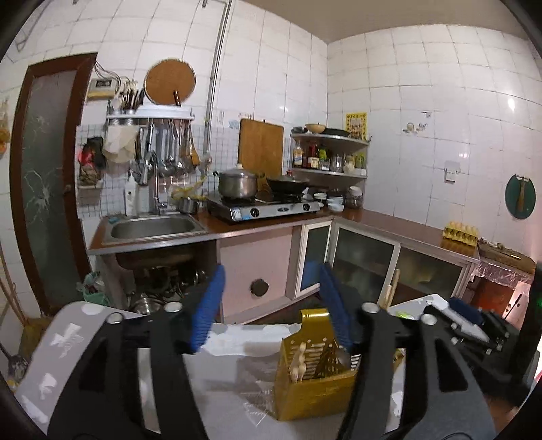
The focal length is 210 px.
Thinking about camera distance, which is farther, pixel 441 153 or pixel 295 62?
pixel 295 62

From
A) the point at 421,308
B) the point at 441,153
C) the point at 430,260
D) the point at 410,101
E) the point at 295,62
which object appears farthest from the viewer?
the point at 295,62

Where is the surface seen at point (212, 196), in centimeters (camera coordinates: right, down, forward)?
(-40.3, -13.2, 140.7)

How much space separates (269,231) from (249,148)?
742 mm

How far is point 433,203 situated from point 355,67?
1590 millimetres

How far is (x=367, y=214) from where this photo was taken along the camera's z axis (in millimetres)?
1669

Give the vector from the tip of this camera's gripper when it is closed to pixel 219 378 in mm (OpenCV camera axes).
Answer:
(-85, 235, 130)

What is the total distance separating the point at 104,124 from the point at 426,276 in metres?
2.241

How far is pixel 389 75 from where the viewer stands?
1.437m

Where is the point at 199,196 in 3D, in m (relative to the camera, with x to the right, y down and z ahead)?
(-0.493, -0.130, 1.392)

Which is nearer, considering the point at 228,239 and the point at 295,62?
the point at 228,239

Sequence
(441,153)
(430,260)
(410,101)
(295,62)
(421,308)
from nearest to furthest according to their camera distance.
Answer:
(421,308)
(430,260)
(441,153)
(410,101)
(295,62)

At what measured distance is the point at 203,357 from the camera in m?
0.300

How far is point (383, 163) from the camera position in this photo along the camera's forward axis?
5.544 ft

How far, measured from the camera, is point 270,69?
1557mm

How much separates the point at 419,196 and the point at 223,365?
1831 mm

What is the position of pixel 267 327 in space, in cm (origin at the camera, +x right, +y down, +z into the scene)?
(-0.7, 23.9, 40.1)

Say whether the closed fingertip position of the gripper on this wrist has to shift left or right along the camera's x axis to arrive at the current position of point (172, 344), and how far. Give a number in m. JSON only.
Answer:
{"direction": "left", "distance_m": 0.036}

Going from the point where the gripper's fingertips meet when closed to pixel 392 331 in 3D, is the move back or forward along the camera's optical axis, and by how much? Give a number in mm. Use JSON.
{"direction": "back", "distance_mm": 65}

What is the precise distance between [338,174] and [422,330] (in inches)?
71.17

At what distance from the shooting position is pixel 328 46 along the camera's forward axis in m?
1.875

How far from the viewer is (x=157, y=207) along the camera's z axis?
1202 millimetres

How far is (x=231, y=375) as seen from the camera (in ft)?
0.891

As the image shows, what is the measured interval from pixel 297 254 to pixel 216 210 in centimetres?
60.9

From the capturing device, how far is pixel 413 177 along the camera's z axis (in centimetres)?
147.4

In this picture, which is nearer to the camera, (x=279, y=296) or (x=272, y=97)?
(x=279, y=296)

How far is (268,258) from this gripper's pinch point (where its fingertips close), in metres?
1.187
